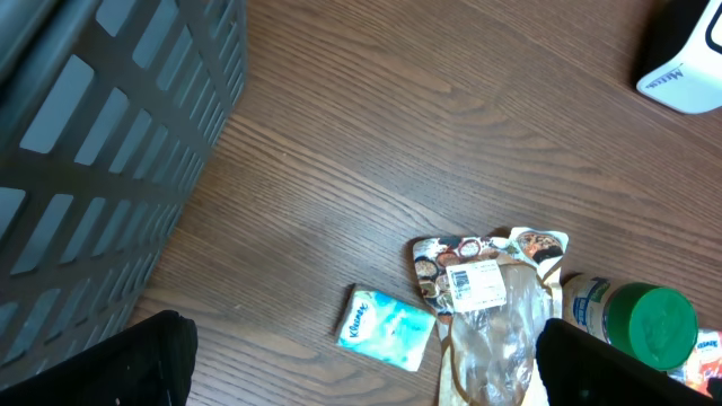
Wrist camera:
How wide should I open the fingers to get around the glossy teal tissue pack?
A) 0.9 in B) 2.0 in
B
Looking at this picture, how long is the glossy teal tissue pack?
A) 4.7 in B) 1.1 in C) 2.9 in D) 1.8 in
C
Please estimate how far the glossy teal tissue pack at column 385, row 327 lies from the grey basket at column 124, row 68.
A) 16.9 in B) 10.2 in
B
